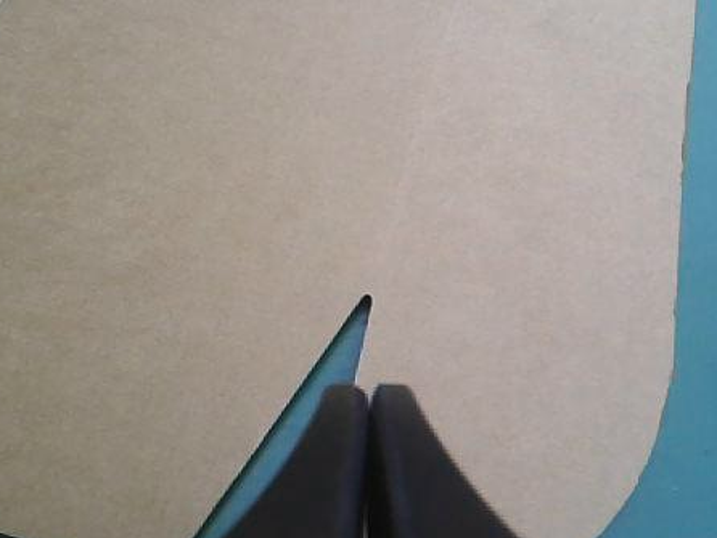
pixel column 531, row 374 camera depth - 257 millimeters
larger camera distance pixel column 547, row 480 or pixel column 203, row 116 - pixel column 203, row 116
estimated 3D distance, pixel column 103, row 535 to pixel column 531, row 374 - 136 millimeters
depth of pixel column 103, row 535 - 228 millimeters
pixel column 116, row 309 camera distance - 260 millimeters
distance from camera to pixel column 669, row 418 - 253 millimeters
